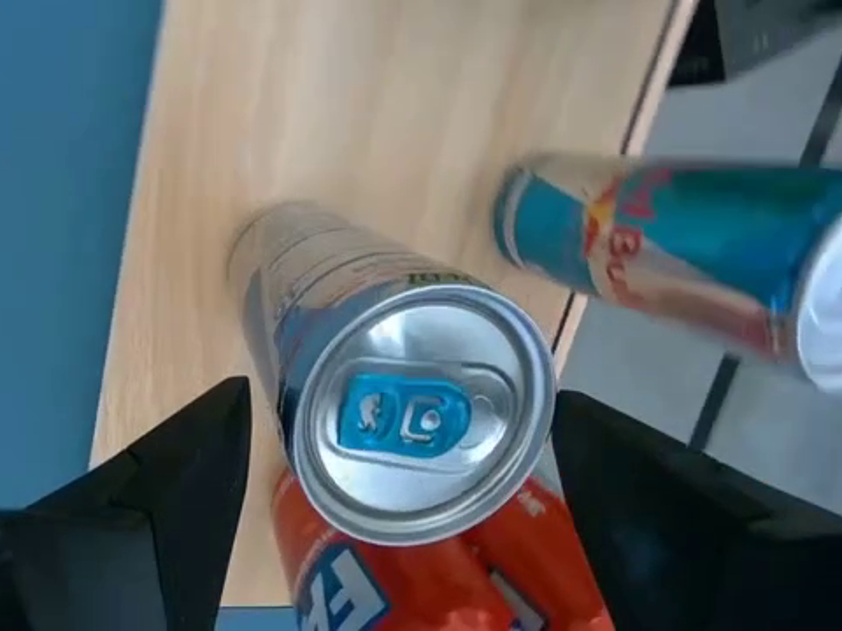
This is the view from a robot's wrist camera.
aligned with the blue can at (683, 237) within 2 inches? Return a boolean.
Answer:
False
aligned with the board at (314, 121) within 1.1 inches? Return a boolean.
Answer:
False
Camera distance of the silver-and-orange can at (418, 412), in inches? Roughly is fine.
Answer:
4 inches
the depth at the board at (314, 121), in inches? Roughly is fine.
Answer:
8 inches
What depth does the camera see the blue can at (683, 237) at, in inches? Roughly is fine.
Answer:
6 inches
